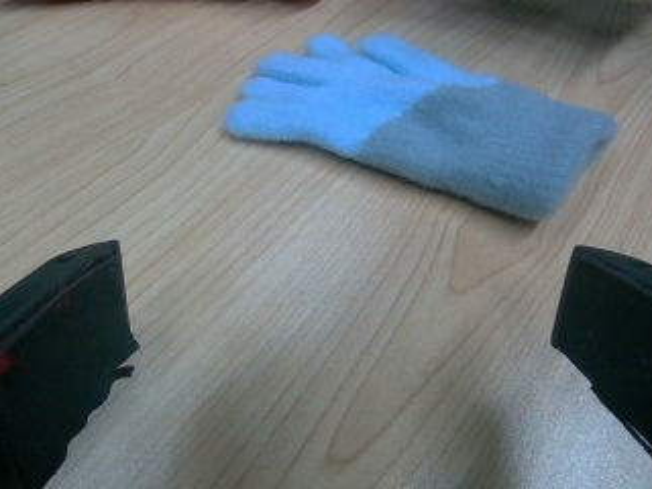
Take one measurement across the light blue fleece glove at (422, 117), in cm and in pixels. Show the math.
Real size ≈ 13.2 cm
Opposite edges: (258, 70), (587, 164)
Apparent size = sqrt((587 - 258)^2 + (164 - 70)^2) = 342 px
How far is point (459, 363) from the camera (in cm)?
11.5
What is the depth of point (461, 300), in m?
0.127
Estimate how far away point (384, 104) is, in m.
0.165
